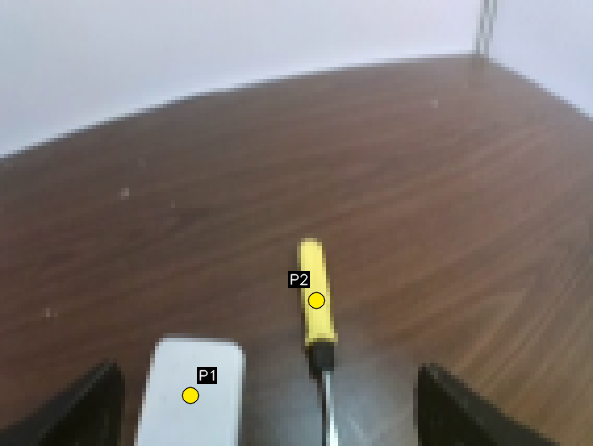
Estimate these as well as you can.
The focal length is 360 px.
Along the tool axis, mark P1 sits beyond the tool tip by 4.9cm.
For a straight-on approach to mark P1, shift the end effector 4.2cm to the left and 7.9cm down.
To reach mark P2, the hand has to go right.
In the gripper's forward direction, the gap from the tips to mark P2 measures 10.9cm.
